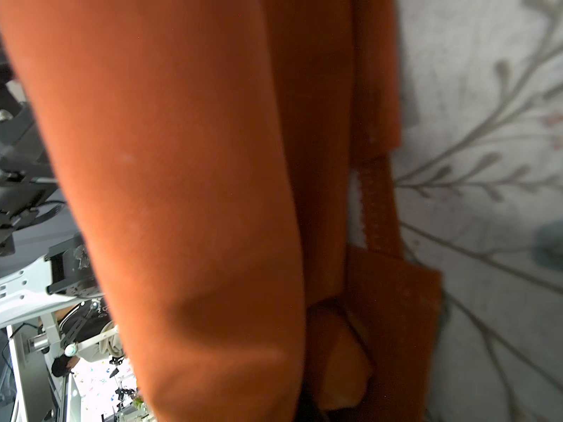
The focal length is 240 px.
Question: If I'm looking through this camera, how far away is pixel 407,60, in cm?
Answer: 6.0

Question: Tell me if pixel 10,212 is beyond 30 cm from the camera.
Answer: No.

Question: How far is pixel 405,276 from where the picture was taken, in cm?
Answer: 7.5

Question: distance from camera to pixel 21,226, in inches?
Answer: 7.6

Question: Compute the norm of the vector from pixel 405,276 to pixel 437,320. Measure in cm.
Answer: 1.2

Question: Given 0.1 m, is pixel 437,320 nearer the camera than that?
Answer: Yes.

